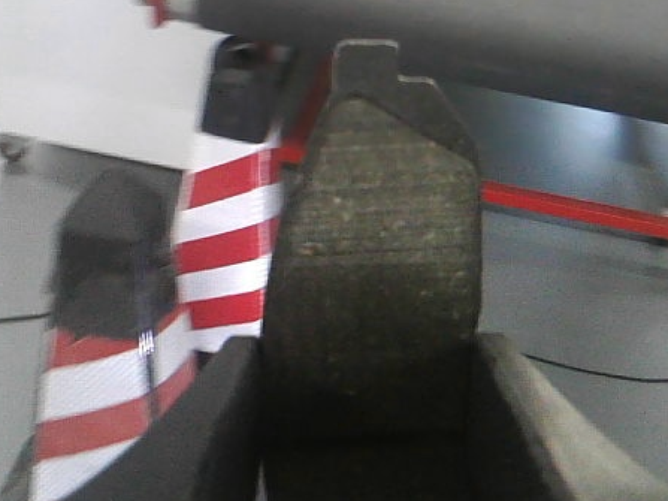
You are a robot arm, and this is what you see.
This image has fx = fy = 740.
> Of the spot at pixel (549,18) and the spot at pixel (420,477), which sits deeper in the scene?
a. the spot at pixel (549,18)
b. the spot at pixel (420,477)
a
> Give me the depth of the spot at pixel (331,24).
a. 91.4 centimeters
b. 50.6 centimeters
a
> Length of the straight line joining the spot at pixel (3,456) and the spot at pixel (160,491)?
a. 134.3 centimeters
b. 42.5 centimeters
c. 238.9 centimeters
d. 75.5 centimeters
a
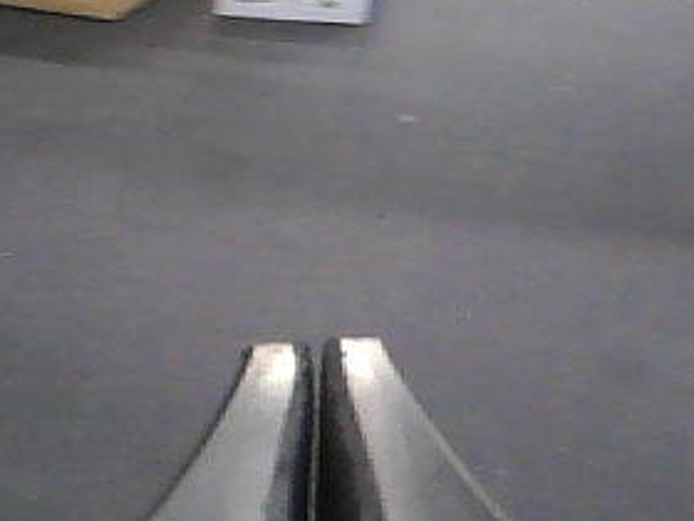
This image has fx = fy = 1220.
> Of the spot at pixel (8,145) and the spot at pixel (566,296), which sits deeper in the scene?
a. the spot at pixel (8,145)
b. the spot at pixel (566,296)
a
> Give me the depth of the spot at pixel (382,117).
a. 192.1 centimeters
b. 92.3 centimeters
b
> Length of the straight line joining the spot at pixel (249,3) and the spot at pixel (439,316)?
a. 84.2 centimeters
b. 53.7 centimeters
b
